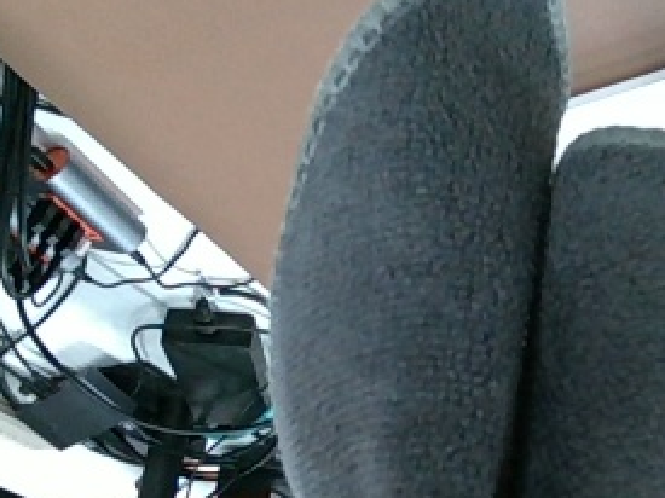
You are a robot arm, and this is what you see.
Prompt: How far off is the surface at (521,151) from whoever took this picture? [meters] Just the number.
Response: 0.15

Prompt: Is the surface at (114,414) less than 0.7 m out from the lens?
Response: no

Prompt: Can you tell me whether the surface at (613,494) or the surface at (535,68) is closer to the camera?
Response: surface at (613,494)

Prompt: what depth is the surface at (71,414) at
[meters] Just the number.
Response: 0.99

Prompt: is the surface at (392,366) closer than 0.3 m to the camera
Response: yes

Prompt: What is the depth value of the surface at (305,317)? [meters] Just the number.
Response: 0.15

